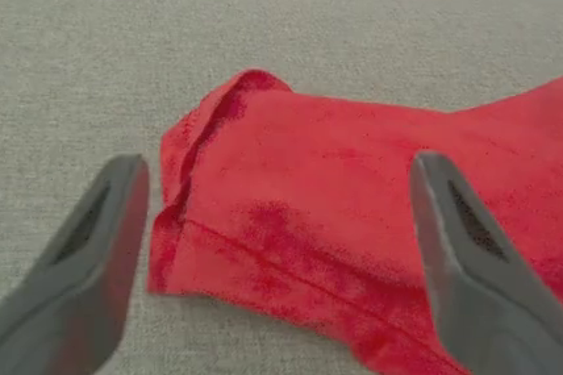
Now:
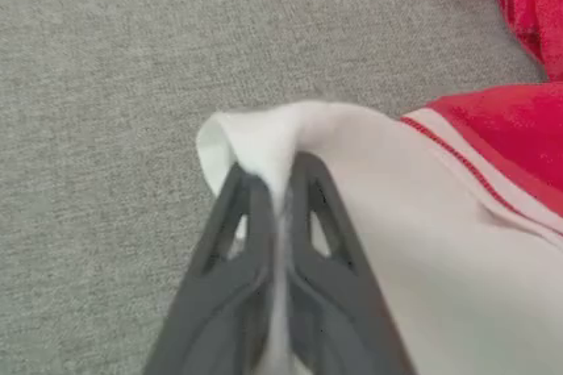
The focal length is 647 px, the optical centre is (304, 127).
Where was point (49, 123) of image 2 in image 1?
[1, 116]
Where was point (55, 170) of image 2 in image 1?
out of view
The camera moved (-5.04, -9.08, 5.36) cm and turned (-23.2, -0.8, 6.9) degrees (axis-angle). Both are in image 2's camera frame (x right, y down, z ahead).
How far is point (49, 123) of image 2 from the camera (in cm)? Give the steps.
In image 1: (1, 116)
Lens distortion: small
Without the rotation = (1, 116) rotated by (23.2, 0.8, -6.9) degrees = (-28, -121)
Disparity in y = -121 − 123 = -244 px
Pixels from centre = -121 − 127 = -248 px
Depth = (focal length × move down − pixels from centre × move ahead) / disparity = (647 × (-9.08) − (-248) × 5.36) / (-244) = (-5874.76 − (-1329.28)) / (-244) = -4545.48 / (-244) = 18.6 cm
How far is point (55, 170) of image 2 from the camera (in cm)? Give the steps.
In image 1: out of view, so can't triangulate
Estimated depth ≈ 18.0 cm
